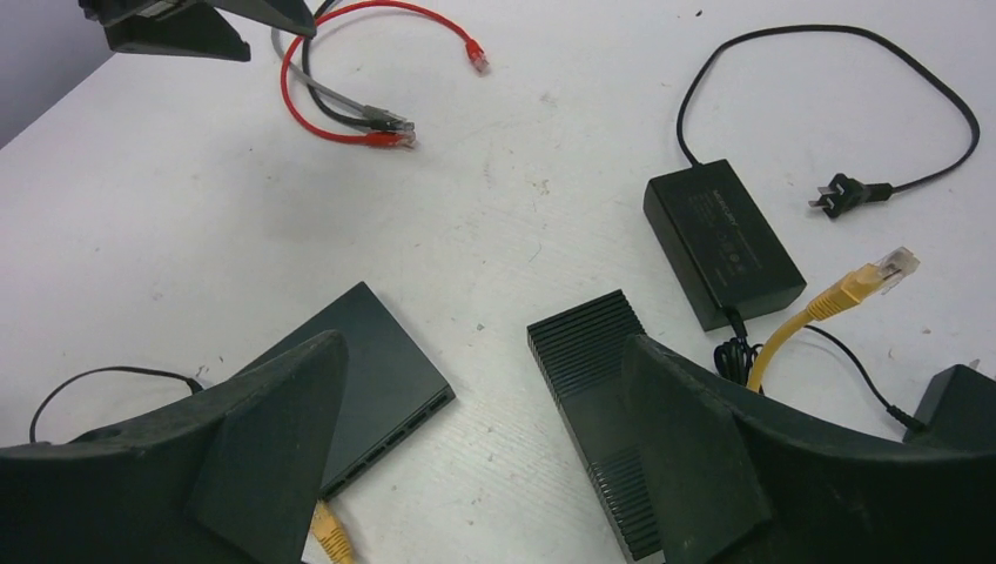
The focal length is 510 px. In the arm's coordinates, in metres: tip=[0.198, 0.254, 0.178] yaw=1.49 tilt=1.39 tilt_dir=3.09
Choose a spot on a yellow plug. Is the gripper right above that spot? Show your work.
Yellow plug: pixel (873, 279)
Where the gripper would land: (527, 458)
Gap right in the picture: about 0.138 m
Gap up in the picture: about 0.034 m
Picture right, in the arm's axes = (cos(yaw), sin(yaw)) = (cos(1.49), sin(1.49)) = (0.081, 0.997)
Picture up, in the arm's axes = (-sin(yaw), cos(yaw)) = (-0.997, 0.081)
Move = gap right * picture right + gap up * picture up = 0.138 * (0.081, 0.997) + 0.034 * (-0.997, 0.081) = (-0.023, 0.140) m
Target = tip + move = (0.198, 0.254) + (-0.023, 0.140) = (0.175, 0.394) m
Length of the move = sqrt((-0.023)^2 + 0.140^2) = 0.142 m
Lined up (within 0.02 m)? 0.142 >= 0.02, so no
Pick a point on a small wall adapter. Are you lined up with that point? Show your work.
Small wall adapter: pixel (731, 263)
Where the gripper would land: (527, 458)
Gap right in the picture: about 0.130 m
Gap up in the picture: about 0.105 m
Picture right, in the arm's axes = (cos(yaw), sin(yaw)) = (cos(1.49), sin(1.49)) = (0.081, 0.997)
Picture up, in the arm's axes = (-sin(yaw), cos(yaw)) = (-0.997, 0.081)
Move = gap right * picture right + gap up * picture up = 0.130 * (0.081, 0.997) + 0.105 * (-0.997, 0.081) = (-0.094, 0.138) m
Target = tip + move = (0.198, 0.254) + (-0.094, 0.138) = (0.104, 0.392) m
Length of the move = sqrt((-0.094)^2 + 0.138^2) = 0.167 m
Lined up (within 0.02 m)? 0.167 >= 0.02, so no
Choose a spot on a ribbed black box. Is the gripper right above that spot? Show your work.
Ribbed black box: pixel (576, 340)
Where the gripper would land: (527, 458)
Gap right in the picture: about 0.033 m
Gap up in the picture: about 0.063 m
Picture right, in the arm's axes = (cos(yaw), sin(yaw)) = (cos(1.49), sin(1.49)) = (0.081, 0.997)
Picture up, in the arm's axes = (-sin(yaw), cos(yaw)) = (-0.997, 0.081)
Move = gap right * picture right + gap up * picture up = 0.033 * (0.081, 0.997) + 0.063 * (-0.997, 0.081) = (-0.060, 0.038) m
Target = tip + move = (0.198, 0.254) + (-0.060, 0.038) = (0.138, 0.292) m
Length of the move = sqrt((-0.060)^2 + 0.038^2) = 0.071 m
Lined up (within 0.02 m)? 0.071 >= 0.02, so no
